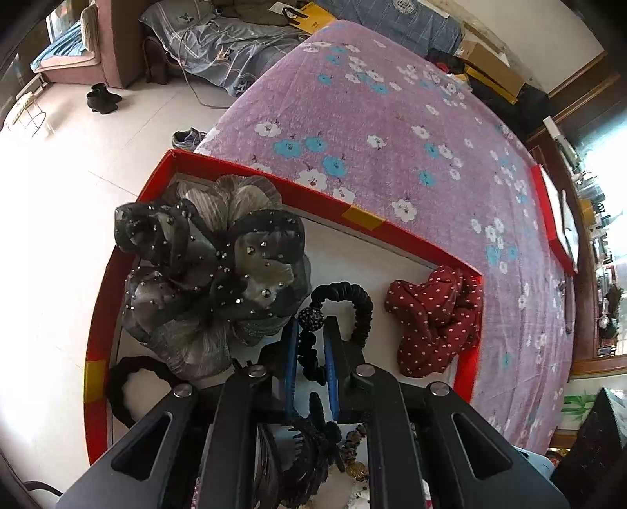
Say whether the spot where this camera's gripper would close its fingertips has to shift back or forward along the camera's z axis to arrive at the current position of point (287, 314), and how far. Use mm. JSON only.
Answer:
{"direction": "back", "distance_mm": 27}

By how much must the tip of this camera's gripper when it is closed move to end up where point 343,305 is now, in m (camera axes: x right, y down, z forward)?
(0.020, -0.007, 0.021)

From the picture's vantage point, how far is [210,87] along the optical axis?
101.7 centimetres

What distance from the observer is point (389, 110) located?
23.8 cm

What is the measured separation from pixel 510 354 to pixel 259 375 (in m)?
0.326

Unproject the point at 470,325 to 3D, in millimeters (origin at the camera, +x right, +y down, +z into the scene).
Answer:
(116, 46, 145)

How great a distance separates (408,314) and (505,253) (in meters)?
0.235

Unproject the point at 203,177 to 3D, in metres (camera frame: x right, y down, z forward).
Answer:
(-0.066, -0.051, 0.130)

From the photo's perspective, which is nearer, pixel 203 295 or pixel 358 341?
pixel 203 295

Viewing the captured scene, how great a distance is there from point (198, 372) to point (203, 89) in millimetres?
1489

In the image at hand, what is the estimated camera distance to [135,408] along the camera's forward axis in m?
0.093

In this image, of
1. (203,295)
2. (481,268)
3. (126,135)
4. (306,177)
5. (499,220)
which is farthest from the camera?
(126,135)

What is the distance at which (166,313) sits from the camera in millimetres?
82

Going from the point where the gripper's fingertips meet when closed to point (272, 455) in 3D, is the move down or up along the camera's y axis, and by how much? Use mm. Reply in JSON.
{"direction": "down", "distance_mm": 58}

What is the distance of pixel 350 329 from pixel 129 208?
140 mm

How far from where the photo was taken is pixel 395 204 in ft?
0.660

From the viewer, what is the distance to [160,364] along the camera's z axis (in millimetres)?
103

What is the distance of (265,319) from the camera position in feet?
0.324

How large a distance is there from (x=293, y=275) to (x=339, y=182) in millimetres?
114

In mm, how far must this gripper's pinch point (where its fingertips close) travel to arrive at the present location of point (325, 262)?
43

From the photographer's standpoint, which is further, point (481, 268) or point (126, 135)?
point (126, 135)

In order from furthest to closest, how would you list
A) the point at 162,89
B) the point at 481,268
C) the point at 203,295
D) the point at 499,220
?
the point at 162,89
the point at 499,220
the point at 481,268
the point at 203,295

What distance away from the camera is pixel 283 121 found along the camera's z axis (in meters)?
0.180

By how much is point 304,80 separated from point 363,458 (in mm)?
350

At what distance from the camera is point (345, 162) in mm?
193

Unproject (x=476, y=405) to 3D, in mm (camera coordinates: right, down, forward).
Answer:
(182, 159, 185)
